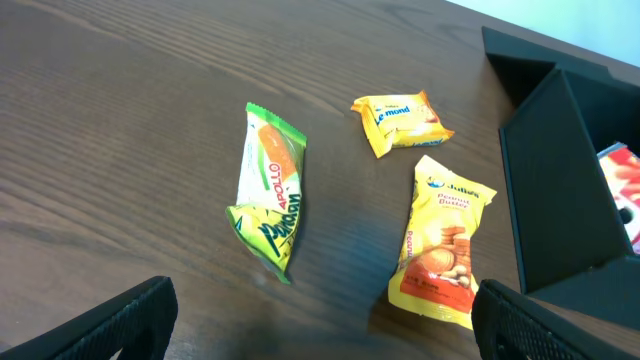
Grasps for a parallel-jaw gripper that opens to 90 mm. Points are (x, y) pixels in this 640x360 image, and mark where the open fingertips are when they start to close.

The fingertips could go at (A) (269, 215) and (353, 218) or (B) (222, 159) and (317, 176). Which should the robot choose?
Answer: B

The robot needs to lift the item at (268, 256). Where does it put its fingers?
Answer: [[223, 186], [311, 195]]

